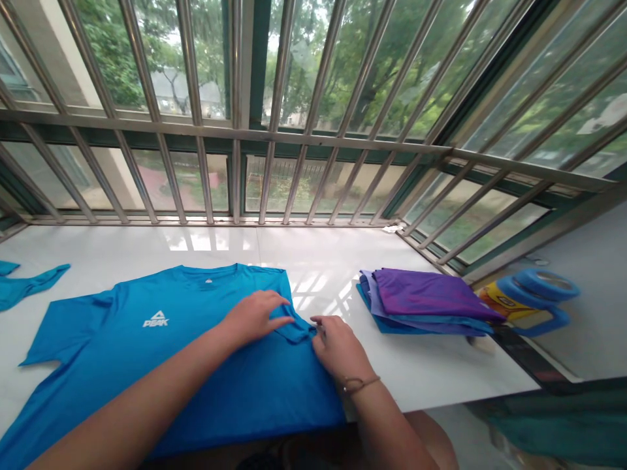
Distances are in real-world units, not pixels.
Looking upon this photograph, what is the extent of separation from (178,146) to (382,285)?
775mm

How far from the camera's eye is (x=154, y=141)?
1.665 feet

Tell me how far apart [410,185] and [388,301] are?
69.0cm

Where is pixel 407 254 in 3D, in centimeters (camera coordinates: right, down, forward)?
(37.0, 10.1, 92.2)

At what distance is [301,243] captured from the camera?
0.986 metres

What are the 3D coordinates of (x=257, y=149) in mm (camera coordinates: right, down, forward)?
(-188, -380, 640)

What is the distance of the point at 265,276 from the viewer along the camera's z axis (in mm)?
597

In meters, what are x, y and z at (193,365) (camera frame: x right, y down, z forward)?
(-0.170, 0.246, 0.271)

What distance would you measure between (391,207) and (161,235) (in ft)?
3.305

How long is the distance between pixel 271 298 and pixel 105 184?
669 mm

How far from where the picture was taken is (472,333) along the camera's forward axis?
1.823 ft

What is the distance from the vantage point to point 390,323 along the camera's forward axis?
53.7 centimetres

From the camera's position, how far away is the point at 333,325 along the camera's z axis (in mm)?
441

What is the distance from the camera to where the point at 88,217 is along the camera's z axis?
1.860 feet

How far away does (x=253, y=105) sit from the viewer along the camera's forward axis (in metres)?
0.507

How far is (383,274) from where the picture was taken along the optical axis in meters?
0.574
